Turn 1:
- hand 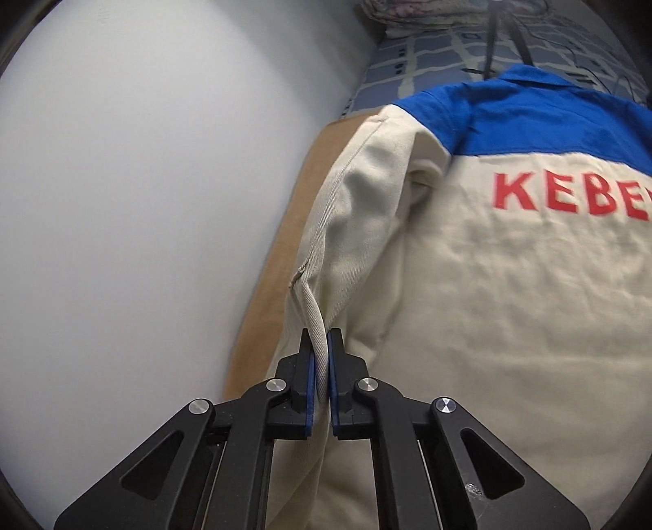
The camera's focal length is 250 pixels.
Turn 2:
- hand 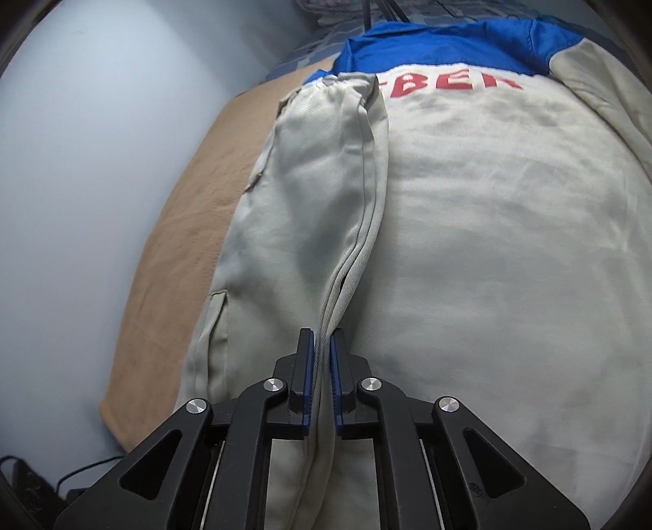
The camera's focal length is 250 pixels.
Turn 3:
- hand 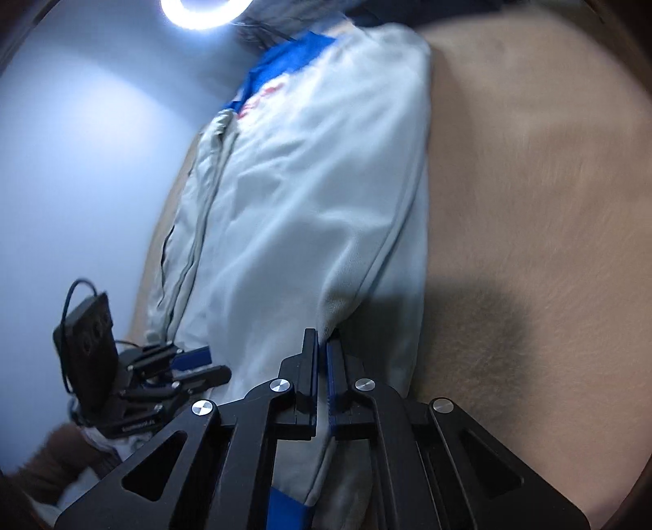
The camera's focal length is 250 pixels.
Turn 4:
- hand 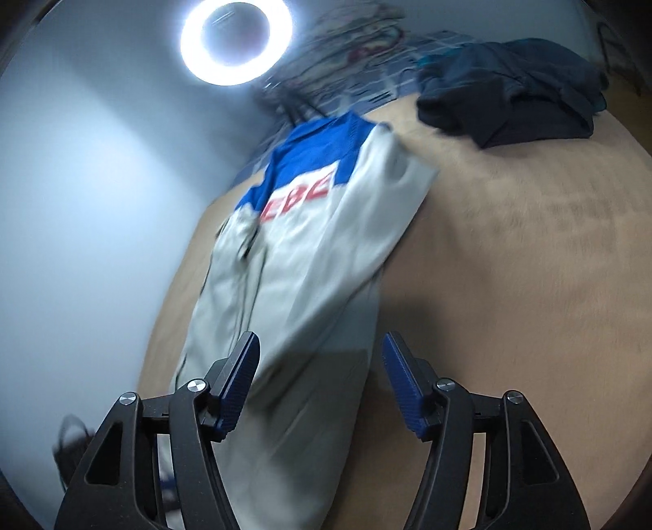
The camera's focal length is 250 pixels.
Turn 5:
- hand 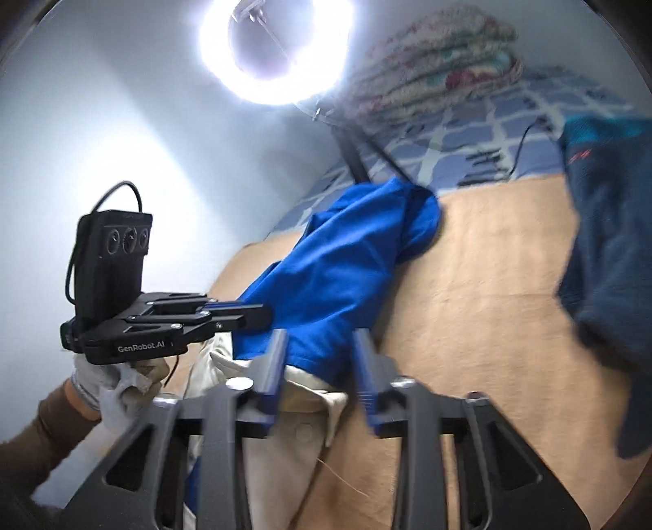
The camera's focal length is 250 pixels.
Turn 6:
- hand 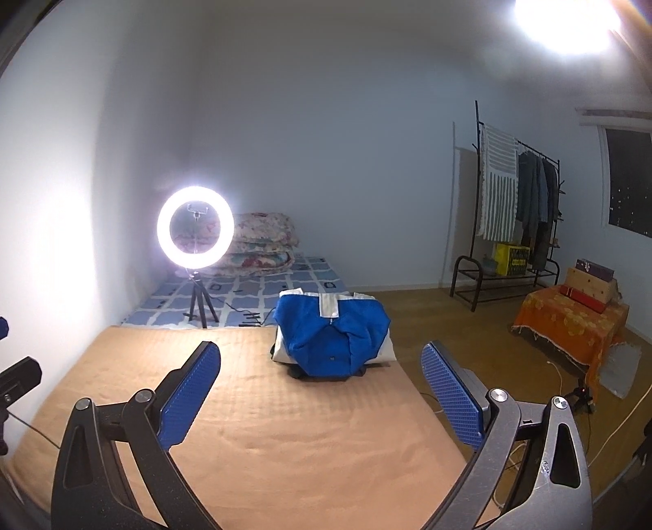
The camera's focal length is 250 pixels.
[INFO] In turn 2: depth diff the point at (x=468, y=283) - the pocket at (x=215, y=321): -4.6 centimeters.
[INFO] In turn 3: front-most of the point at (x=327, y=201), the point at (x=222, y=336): The point at (x=327, y=201).
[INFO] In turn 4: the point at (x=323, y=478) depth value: 14.0 centimeters.
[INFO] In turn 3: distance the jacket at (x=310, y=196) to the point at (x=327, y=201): 1.5 centimeters.
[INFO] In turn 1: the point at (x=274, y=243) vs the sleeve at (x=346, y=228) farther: The point at (x=274, y=243).
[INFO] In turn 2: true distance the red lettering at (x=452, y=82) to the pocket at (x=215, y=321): 31.9 centimeters.
